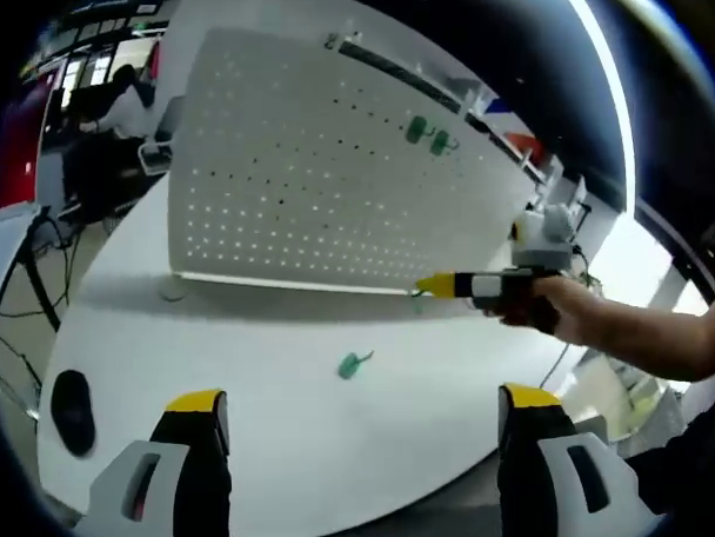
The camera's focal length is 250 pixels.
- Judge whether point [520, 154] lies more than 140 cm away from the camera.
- Yep
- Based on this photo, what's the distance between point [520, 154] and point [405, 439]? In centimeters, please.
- 389.3 cm
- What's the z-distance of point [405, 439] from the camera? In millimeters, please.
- 267 mm
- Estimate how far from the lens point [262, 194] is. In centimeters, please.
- 31.6 cm
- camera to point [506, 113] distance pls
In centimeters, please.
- 293.5 cm
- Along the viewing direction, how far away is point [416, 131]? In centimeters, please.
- 32.8 cm
